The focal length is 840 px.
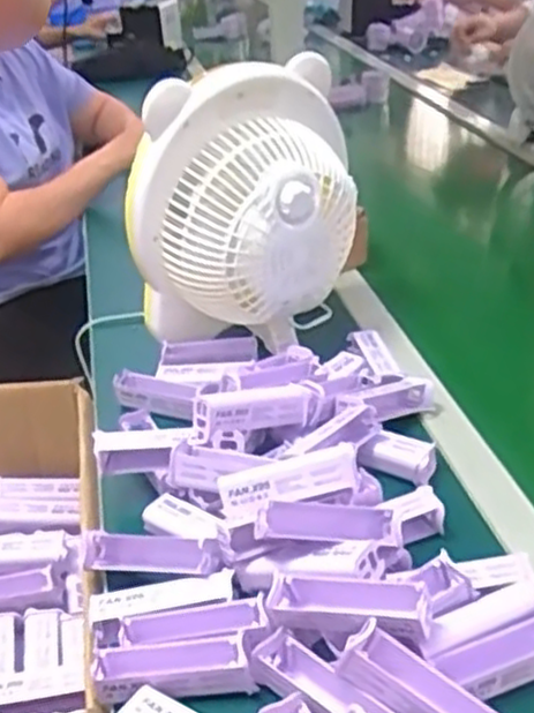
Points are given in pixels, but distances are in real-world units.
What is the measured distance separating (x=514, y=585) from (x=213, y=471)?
234 mm

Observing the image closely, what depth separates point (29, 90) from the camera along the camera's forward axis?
1.56m

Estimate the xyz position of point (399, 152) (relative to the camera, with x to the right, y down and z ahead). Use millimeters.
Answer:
(433, -663, 2788)

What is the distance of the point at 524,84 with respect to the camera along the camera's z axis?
58.44 inches

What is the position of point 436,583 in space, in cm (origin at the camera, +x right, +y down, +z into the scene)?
(11.1, 14.8, 53.8)

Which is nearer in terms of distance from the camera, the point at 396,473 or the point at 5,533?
the point at 396,473

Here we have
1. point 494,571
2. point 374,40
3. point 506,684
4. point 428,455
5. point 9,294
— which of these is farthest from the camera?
point 374,40

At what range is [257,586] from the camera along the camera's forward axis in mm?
570

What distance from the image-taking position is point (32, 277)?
4.845 feet

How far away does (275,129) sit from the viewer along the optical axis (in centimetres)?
80.1

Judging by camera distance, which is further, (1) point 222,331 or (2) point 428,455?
(1) point 222,331

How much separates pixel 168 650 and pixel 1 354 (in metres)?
1.00

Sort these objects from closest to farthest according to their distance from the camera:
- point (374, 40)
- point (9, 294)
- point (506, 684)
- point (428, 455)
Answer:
point (506, 684), point (428, 455), point (9, 294), point (374, 40)

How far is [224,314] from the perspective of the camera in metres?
0.85

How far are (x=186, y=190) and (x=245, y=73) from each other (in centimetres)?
12.3

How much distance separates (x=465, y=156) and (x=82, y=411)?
212.7cm

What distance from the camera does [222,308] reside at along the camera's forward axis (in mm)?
843

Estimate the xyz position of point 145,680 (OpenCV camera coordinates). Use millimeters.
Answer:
(-76, 203, 511)

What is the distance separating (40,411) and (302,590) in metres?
0.44

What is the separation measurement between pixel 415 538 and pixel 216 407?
18.6 cm

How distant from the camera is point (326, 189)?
0.81 meters

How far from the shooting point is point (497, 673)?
1.637 feet

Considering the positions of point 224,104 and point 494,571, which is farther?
point 224,104
